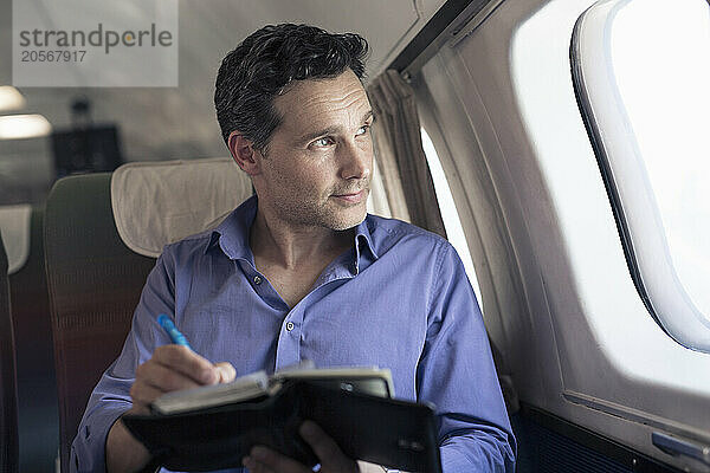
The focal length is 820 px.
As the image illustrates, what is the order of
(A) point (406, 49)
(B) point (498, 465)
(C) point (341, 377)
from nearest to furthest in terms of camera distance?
1. (C) point (341, 377)
2. (B) point (498, 465)
3. (A) point (406, 49)

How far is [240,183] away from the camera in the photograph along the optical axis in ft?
7.16

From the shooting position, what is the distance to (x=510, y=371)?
2.13 meters

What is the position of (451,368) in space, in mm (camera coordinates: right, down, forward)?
(197, 270, 1673)

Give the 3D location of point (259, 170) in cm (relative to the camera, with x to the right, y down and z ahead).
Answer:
(-22, -15, 186)

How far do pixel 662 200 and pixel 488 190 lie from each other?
546 millimetres

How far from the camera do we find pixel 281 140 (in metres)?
1.77

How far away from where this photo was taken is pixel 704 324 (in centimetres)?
154

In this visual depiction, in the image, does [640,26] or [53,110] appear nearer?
[640,26]

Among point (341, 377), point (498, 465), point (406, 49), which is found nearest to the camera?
point (341, 377)

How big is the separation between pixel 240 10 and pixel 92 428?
115 centimetres

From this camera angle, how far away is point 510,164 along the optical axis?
6.35ft

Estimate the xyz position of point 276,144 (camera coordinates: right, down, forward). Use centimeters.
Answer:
(-17, -20, 178)

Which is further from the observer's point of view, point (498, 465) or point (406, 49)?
point (406, 49)

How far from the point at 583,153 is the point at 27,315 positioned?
4.71 feet

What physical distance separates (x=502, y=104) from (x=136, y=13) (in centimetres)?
100

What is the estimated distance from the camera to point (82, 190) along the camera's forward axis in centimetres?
213

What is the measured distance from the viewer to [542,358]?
1.97 meters

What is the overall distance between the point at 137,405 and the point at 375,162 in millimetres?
1120

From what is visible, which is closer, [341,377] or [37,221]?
[341,377]

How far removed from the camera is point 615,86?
1629mm

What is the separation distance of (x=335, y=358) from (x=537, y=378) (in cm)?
58

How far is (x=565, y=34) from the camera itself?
5.62 ft
